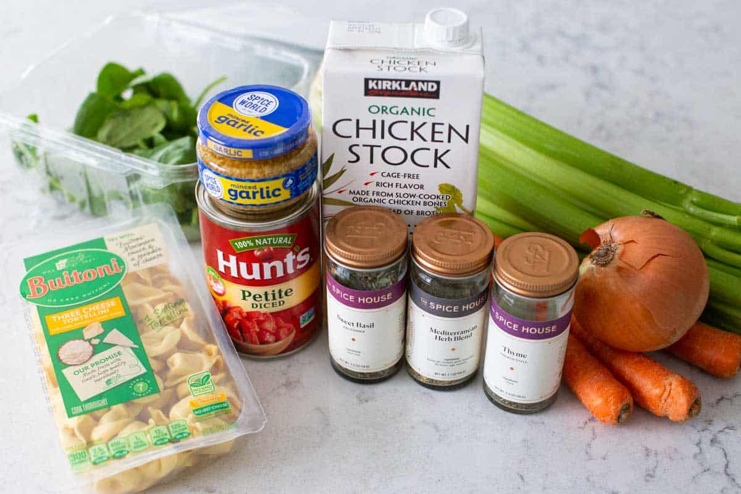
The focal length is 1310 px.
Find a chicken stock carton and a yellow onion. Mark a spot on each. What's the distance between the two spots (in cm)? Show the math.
Chicken stock carton: at (401, 115), depth ≈ 75.8 cm
Yellow onion: at (640, 283), depth ≈ 77.3 cm
Offset in the image plane ≈ 17.2 cm
Depth offset = 77.3 − 75.8 = 1.5 cm
Total distance = √(offset in the image plane² + depth offset²) = √(17.2² + 1.5²) = 17.3 cm
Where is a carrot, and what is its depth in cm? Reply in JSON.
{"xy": [645, 379], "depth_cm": 79.1}
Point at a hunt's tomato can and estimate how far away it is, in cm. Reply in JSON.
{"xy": [263, 272], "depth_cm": 78.1}
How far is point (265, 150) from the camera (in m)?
0.728
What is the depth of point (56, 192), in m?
0.942
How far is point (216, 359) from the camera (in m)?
0.786
